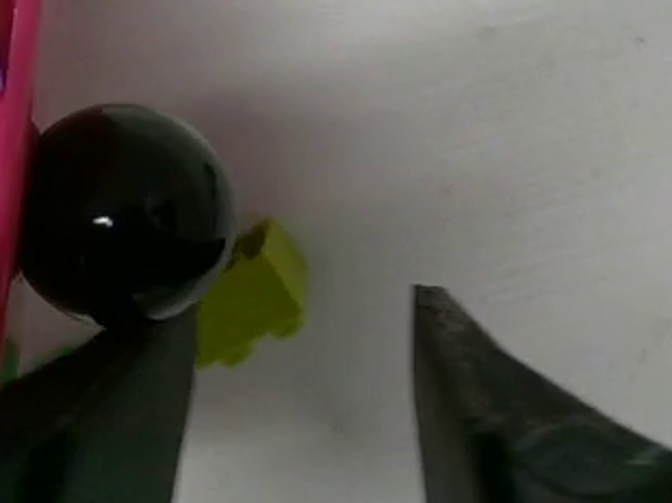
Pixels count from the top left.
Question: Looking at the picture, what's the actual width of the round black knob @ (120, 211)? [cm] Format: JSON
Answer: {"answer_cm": 2.8}

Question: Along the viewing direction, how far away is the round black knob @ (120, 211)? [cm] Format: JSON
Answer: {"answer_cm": 10.5}

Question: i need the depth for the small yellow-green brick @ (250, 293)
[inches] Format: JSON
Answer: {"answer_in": 8.4}

